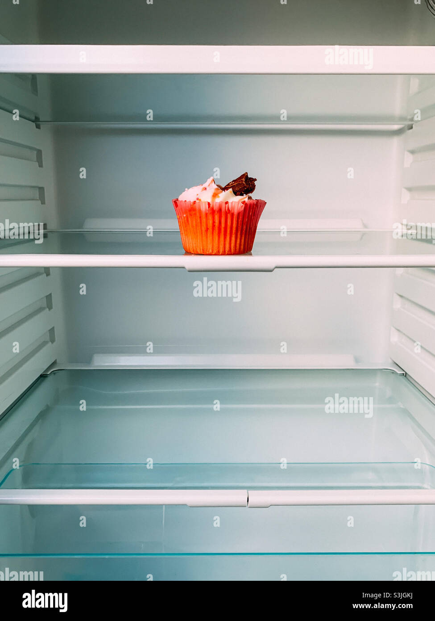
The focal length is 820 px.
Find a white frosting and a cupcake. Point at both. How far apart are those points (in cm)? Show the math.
White frosting: at (209, 193), depth ≈ 64.3 cm
Cupcake: at (218, 217), depth ≈ 64.4 cm
Difference in the image plane ≈ 2.0 cm
Depth difference = 64.4 - 64.3 = 0.1 cm
Distance = √(difference in the image plane² + depth difference²) = √(2.0² + 0.1²) = 2.0 cm
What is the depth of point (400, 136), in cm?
82.3
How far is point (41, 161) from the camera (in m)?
0.814
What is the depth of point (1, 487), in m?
0.634
